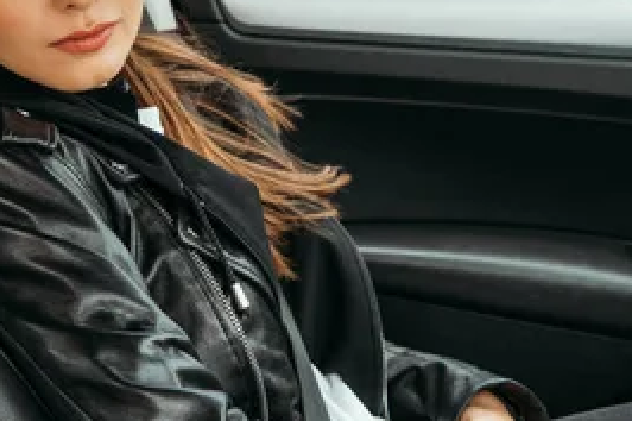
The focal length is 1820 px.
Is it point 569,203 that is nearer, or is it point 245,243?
point 245,243

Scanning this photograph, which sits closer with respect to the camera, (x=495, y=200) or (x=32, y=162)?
(x=32, y=162)

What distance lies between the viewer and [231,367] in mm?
1530

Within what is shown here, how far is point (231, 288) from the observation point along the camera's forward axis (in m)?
1.55

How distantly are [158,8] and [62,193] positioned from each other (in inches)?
43.2

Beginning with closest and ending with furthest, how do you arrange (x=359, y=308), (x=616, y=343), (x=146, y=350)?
1. (x=146, y=350)
2. (x=359, y=308)
3. (x=616, y=343)

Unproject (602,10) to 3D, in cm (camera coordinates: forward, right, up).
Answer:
(245, 38, 27)

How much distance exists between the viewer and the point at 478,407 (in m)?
1.75

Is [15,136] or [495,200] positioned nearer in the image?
[15,136]

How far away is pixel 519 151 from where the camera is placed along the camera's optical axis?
2491mm

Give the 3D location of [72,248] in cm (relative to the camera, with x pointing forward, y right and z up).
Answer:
(140, -19, -3)

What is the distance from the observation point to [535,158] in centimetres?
249

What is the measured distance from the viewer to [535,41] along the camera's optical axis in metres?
2.45

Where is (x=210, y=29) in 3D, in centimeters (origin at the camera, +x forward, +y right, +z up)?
(255, -15, 25)

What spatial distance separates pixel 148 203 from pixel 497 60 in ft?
3.32

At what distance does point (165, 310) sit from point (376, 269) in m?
0.83

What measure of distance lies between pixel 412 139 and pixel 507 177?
14 centimetres

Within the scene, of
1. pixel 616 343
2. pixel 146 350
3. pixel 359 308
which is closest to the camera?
pixel 146 350

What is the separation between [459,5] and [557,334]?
1.60ft

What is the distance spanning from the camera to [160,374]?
1.39 m

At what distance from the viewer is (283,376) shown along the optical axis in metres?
1.57

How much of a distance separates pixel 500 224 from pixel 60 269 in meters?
1.19

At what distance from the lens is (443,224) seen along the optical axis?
2.49 m
